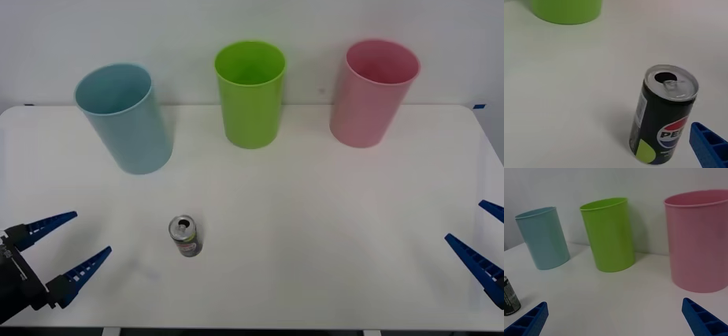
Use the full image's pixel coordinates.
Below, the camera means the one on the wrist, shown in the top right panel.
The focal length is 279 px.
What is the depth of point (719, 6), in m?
0.657
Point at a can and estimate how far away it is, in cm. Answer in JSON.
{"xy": [663, 115], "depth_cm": 26.3}
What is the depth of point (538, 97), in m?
0.385
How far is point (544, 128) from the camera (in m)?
0.342
